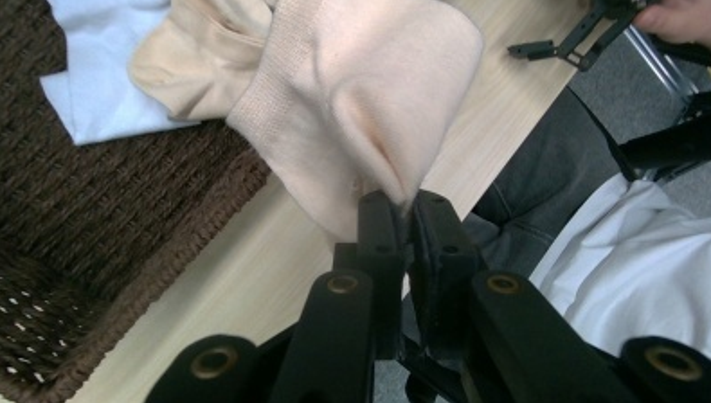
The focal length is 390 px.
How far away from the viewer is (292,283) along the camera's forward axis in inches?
13.04

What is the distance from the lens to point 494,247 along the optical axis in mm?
491

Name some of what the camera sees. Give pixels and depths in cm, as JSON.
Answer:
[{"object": "pale blue cloth", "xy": [99, 63], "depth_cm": 26.6}, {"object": "peach sock", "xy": [360, 98], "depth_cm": 10.6}]

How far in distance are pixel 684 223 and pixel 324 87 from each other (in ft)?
1.738

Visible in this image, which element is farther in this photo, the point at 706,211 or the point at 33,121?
the point at 706,211

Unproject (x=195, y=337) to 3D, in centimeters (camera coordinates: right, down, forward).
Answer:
(-12.7, 10.8, 31.2)

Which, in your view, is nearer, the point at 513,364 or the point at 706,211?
the point at 513,364

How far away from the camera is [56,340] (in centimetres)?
21.8

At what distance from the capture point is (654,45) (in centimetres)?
127.3

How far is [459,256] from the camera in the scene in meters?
0.077

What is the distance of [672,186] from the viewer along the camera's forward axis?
1.326m

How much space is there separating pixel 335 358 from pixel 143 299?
186 mm

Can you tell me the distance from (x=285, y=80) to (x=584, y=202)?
49.0cm

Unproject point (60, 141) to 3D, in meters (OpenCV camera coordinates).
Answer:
(-0.204, -0.042, 0.272)

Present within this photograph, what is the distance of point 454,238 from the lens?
0.084 m

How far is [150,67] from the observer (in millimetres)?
259

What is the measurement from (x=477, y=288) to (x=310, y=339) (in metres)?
0.031
